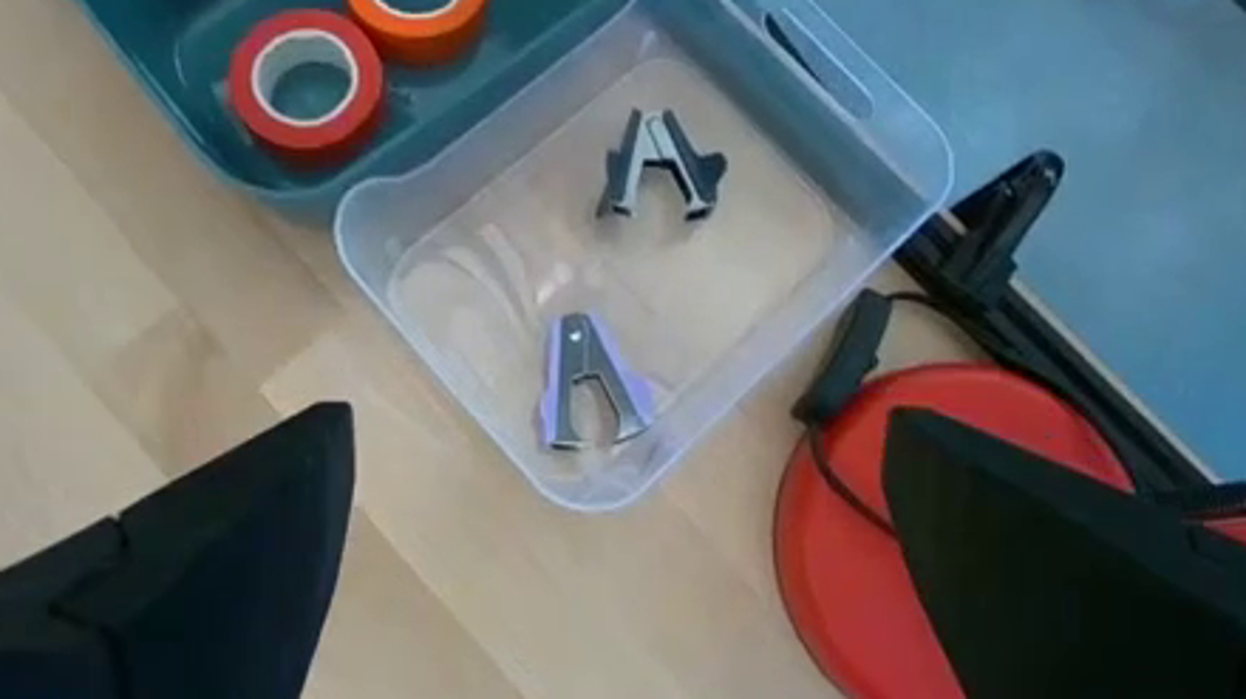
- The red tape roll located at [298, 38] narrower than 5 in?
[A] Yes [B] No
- A
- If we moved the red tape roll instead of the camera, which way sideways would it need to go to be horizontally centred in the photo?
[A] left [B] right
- B
